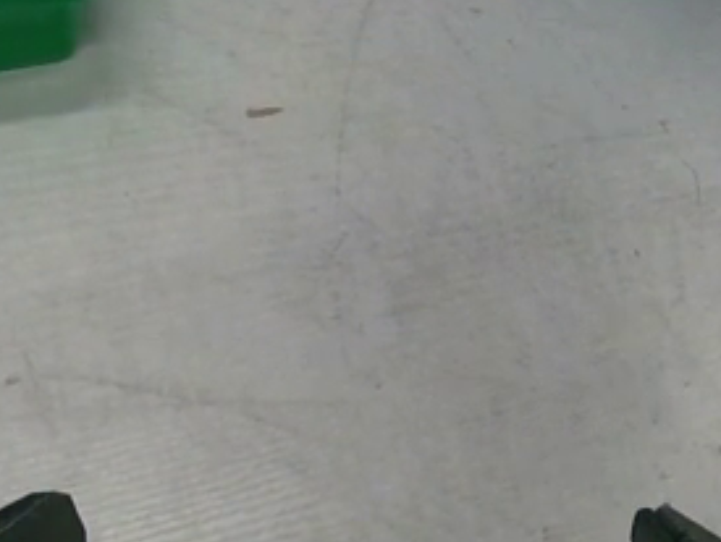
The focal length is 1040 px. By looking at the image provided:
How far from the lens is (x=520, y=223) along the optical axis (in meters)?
0.362

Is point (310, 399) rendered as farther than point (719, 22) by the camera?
No

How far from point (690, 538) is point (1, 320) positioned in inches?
9.90

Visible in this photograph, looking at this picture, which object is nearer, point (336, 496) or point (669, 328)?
point (336, 496)

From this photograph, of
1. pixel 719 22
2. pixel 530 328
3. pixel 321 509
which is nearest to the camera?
pixel 321 509

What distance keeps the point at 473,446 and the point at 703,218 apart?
0.406ft

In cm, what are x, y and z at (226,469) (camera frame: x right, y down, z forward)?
(-4.1, 6.2, 31.5)

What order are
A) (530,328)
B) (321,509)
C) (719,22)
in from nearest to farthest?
(321,509), (530,328), (719,22)

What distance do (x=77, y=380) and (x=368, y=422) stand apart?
0.300ft

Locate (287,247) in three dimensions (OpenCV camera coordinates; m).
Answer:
(-0.024, -0.007, 0.345)

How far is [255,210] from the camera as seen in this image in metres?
0.349

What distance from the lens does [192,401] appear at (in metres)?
0.321

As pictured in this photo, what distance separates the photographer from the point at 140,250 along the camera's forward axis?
0.337m

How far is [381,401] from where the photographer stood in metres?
0.330

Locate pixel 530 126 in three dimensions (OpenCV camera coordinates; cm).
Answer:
(6.1, -5.1, 37.7)

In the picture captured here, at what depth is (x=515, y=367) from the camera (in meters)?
0.341

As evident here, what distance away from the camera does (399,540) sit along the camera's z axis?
0.314 meters

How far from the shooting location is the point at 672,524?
0.420 ft

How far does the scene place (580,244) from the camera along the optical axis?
36.2 cm

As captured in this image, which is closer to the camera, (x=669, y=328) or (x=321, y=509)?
(x=321, y=509)

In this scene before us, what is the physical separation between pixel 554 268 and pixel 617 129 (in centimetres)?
6.2

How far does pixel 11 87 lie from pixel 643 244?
0.221 meters
